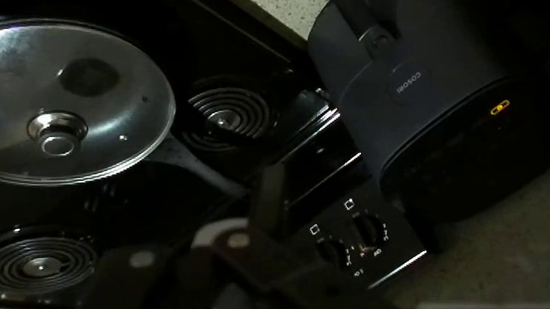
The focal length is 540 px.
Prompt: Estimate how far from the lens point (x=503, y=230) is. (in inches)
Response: 31.6 inches

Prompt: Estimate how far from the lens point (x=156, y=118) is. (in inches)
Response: 28.6 inches

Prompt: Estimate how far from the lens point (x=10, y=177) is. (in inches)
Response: 28.5 inches

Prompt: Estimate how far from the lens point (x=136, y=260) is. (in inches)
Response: 4.3 inches

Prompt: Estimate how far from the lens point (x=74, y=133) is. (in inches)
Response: 25.0 inches

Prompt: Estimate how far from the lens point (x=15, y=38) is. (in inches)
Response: 22.7 inches

